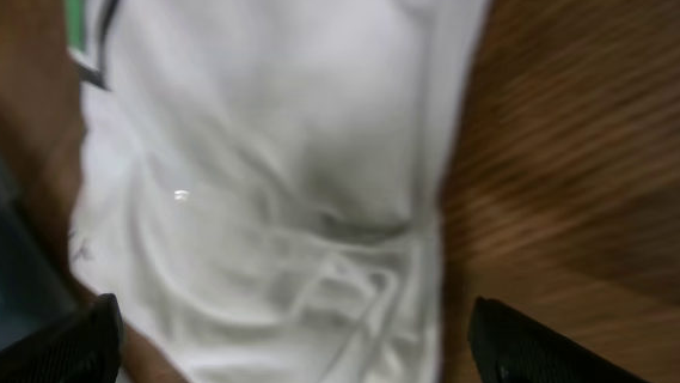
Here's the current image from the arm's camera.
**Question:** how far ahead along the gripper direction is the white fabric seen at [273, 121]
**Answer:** 2.8 cm

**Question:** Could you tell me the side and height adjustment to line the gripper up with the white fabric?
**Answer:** left: 0.9 cm and up: 4.0 cm

